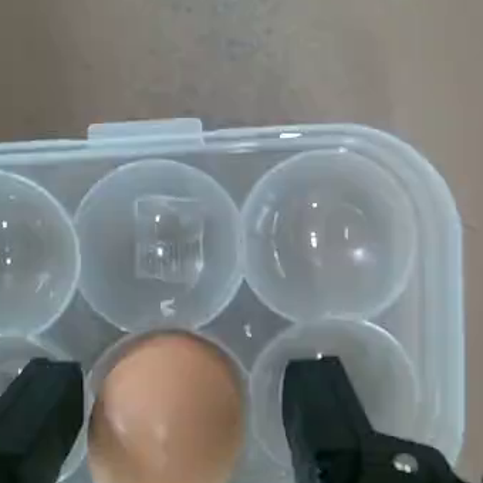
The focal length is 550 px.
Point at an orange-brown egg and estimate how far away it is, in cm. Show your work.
Position in the image: (168, 418)
Edges: (90, 431), (243, 431)
Size in pixels = 243 - 90 = 153 px
Real size ≈ 4.2 cm
Distance = focal length * real size / size in pixels = 550 * 4.2 / 153 = 15.1 cm
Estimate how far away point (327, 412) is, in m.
0.111
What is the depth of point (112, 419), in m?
0.147
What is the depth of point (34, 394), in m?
0.118
